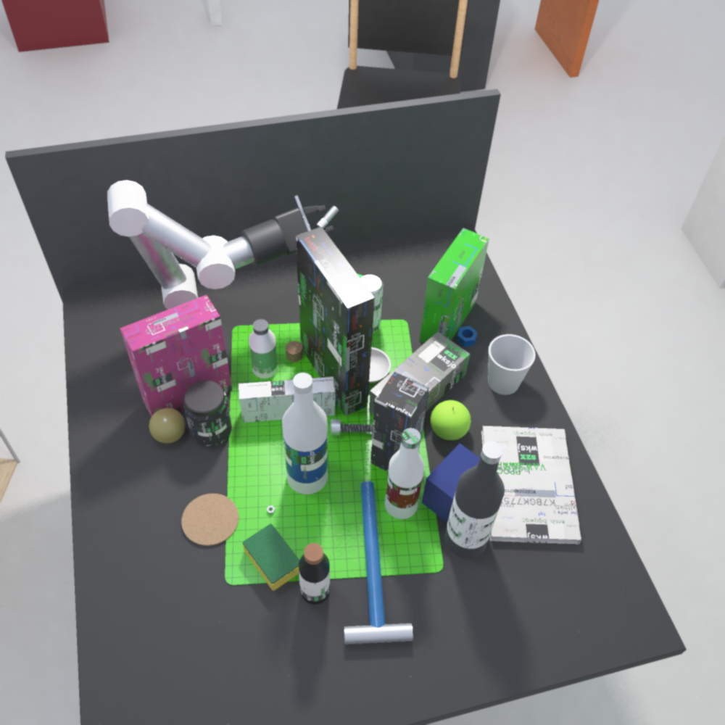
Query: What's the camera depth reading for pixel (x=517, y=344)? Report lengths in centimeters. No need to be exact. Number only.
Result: 160
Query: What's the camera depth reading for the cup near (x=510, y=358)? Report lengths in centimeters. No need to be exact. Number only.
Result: 163
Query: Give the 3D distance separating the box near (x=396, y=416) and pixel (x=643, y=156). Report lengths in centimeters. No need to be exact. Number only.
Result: 261
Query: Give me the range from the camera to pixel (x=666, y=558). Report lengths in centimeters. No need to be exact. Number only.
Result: 231
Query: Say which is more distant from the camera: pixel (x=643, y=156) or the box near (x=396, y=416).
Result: pixel (x=643, y=156)
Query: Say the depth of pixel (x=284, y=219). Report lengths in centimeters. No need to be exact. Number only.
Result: 152
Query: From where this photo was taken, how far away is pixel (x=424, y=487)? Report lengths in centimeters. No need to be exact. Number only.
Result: 142
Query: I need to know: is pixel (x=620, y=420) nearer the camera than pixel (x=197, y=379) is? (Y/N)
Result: N.
